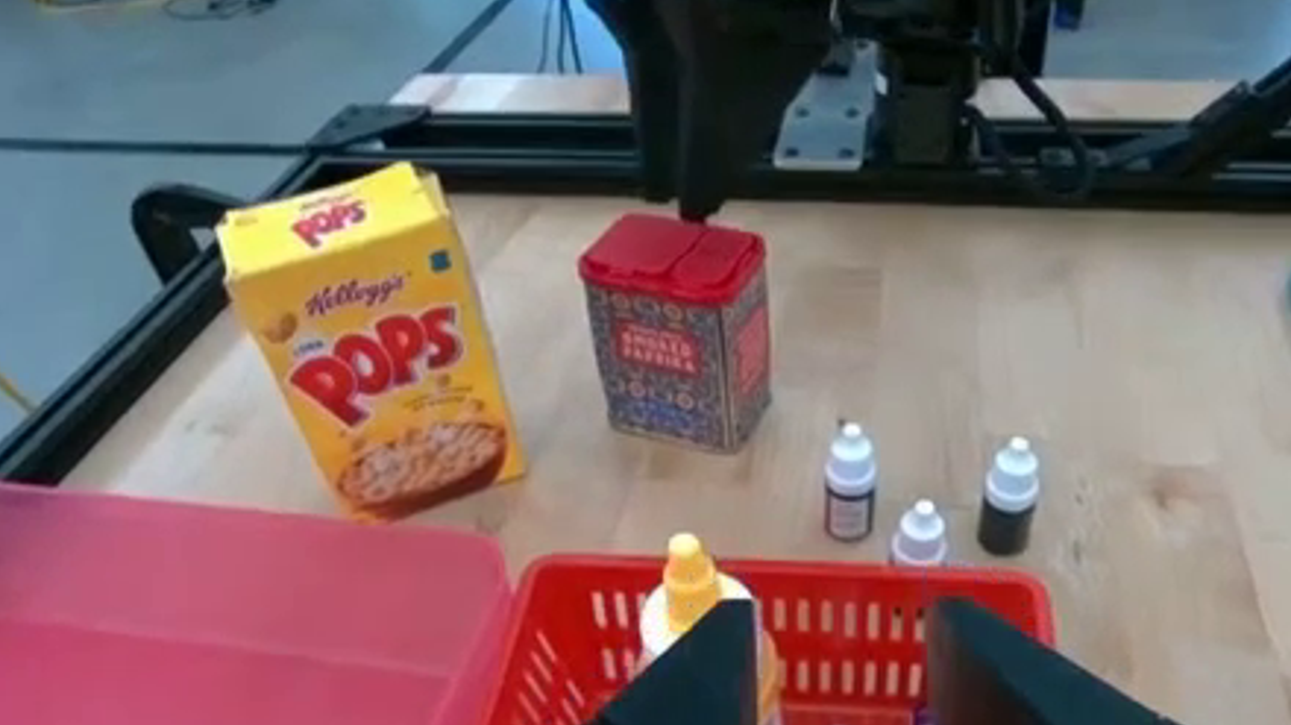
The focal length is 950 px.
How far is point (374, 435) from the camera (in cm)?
34.7
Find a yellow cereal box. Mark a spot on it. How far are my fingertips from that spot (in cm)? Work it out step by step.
Where the fingertips would meet: at (835, 631), depth ~ 11.0 cm
Yellow cereal box: at (344, 253), depth ~ 30.1 cm
Ahead = object depth - fingertip depth = 30.1 - 11.0 = 19.1 cm
Right of the fingertips ~ -13.8 cm
Down from the fingertips ~ -8.6 cm
Total distance = sqrt(ahead**2 + right**2 + down**2) = sqrt(19.1**2 + (-13.8)**2 + (-8.6)**2) = 25.1 cm
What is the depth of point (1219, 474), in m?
0.371
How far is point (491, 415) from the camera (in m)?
0.365
